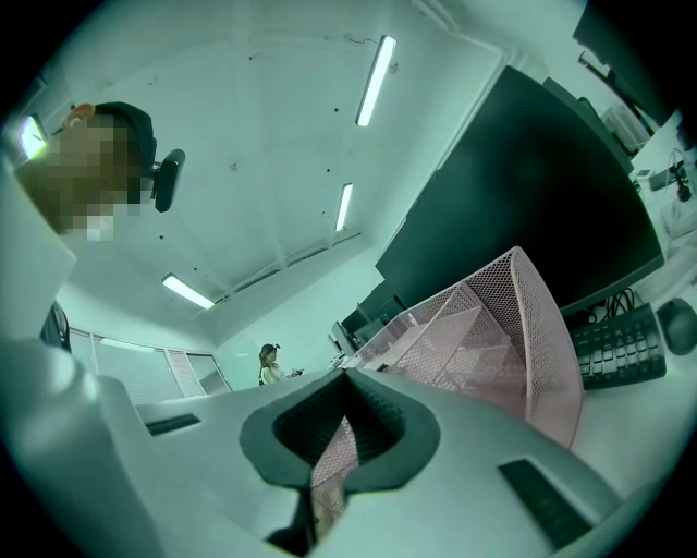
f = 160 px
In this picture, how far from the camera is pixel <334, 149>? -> 8 ft
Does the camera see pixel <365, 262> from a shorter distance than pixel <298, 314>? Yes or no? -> no
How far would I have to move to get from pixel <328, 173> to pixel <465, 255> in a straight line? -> 10 ft
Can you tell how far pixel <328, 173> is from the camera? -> 9 ft
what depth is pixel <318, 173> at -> 8 ft
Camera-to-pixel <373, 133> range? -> 7 ft
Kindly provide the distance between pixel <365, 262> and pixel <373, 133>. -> 9 ft
